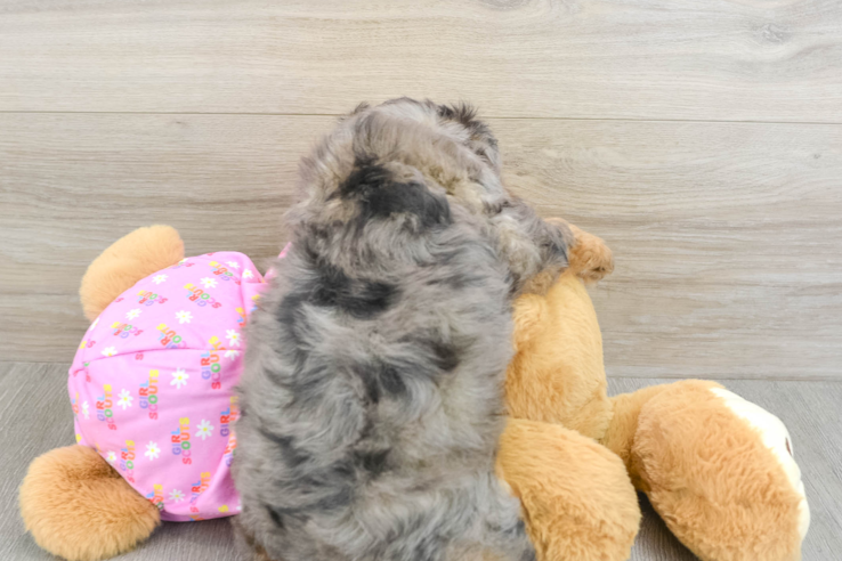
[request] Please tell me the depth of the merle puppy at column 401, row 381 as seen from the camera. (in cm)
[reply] 46.3
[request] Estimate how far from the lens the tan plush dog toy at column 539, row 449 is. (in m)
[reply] 0.513
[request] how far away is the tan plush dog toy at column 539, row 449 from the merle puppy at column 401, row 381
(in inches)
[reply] 3.8
